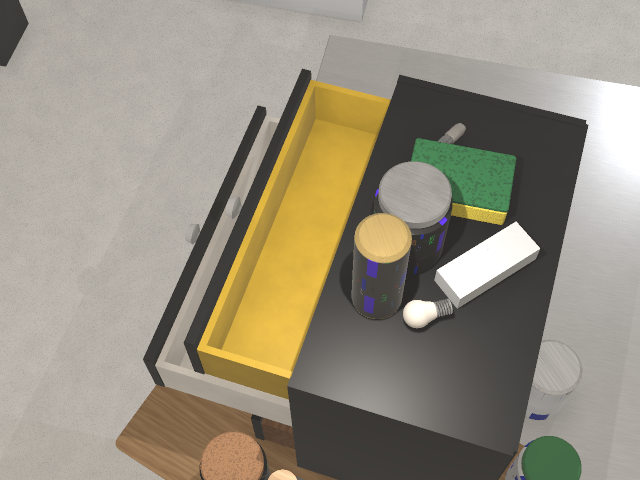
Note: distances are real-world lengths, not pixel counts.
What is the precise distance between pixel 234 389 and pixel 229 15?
1701 millimetres

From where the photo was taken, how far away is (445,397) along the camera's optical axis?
0.862 meters

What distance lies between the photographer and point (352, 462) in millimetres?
1036

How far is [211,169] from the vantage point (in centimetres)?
222.7

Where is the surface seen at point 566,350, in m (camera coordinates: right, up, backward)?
(0.313, -0.140, -1.099)

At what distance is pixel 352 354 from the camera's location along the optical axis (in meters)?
0.885

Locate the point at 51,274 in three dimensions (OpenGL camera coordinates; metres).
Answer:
(-0.646, -0.083, -2.083)

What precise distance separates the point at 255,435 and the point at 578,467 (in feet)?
1.332

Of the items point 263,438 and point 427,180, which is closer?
point 427,180

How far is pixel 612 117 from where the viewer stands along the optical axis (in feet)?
4.636

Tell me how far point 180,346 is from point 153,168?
4.037 ft

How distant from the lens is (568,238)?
1304 millimetres

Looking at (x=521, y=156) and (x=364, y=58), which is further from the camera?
(x=364, y=58)

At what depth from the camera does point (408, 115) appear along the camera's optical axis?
3.387 ft

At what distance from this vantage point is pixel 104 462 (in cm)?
186.0

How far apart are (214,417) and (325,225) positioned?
31.5 cm

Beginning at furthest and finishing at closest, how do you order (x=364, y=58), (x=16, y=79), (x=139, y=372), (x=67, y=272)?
(x=16, y=79)
(x=67, y=272)
(x=139, y=372)
(x=364, y=58)
